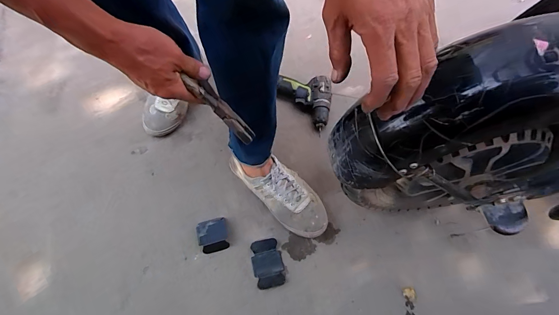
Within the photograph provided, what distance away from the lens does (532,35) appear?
1.009ft

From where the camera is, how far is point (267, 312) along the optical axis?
1.866 ft

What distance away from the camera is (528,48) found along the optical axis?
1.029ft

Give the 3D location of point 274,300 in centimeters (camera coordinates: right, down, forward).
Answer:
(-1.0, 27.8, 57.8)

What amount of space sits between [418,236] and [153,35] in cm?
61.5

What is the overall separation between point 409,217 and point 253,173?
0.355m

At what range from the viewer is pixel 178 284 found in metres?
0.585

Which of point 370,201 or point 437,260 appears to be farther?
point 437,260

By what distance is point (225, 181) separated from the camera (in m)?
0.698

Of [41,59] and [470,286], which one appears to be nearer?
[470,286]

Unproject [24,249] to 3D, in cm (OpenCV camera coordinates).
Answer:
(-51.0, 18.4, 59.3)

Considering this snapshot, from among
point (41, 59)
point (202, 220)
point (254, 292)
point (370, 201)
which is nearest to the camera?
point (370, 201)

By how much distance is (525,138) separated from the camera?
1.237 feet

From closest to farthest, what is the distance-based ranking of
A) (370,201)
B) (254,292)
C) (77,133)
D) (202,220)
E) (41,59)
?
(370,201), (254,292), (202,220), (77,133), (41,59)

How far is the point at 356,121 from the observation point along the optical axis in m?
0.382

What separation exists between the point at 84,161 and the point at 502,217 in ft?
2.758

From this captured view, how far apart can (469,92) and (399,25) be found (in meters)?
0.194

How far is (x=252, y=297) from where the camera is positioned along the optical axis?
581 millimetres

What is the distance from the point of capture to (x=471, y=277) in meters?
0.606

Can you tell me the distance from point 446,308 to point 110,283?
0.658m

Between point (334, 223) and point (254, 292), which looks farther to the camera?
point (334, 223)

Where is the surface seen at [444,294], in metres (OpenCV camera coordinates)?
(0.327, 0.272, 0.588)

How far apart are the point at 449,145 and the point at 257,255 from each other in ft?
1.398
